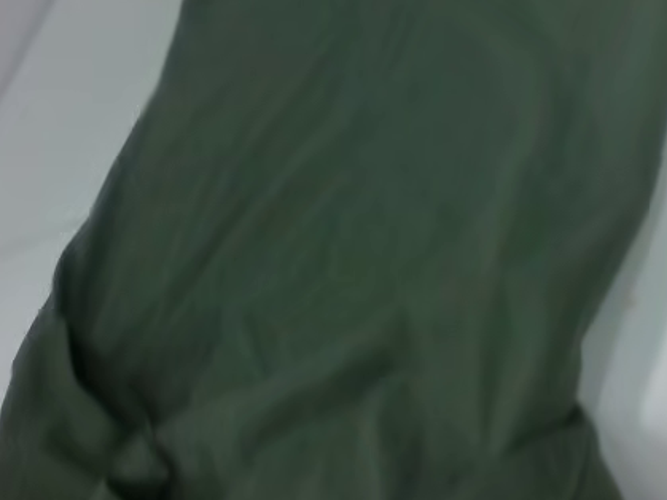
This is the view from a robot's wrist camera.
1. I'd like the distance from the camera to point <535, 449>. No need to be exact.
30 cm
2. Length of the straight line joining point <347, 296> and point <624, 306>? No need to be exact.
14 cm
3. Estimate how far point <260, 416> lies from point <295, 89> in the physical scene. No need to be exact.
24 cm
